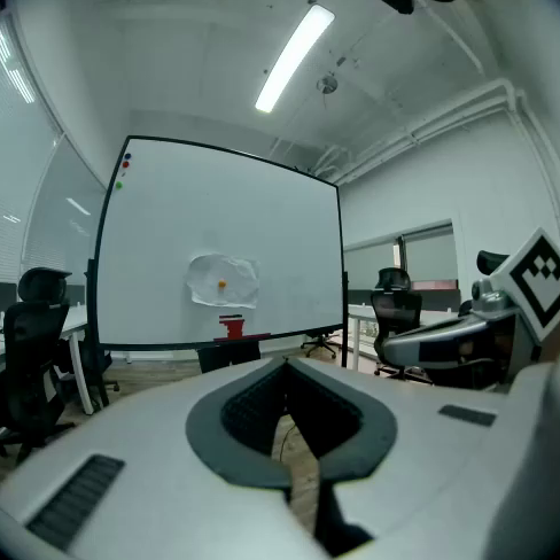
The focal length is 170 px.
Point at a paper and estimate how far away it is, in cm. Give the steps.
Pixel: (218, 280)
Edges: (186, 278), (258, 282)
Span in pixels = sqrt((258 - 186)^2 + (282 - 278)^2) = 72 px
True span ≈ 29.7 cm
Distance = focal length * true span / span in pixels = 170 * 29.7 / 72 = 70.1 cm
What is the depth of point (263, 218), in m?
0.80
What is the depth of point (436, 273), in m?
1.78
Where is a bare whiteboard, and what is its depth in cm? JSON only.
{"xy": [187, 200], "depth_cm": 63.6}
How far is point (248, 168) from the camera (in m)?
0.78
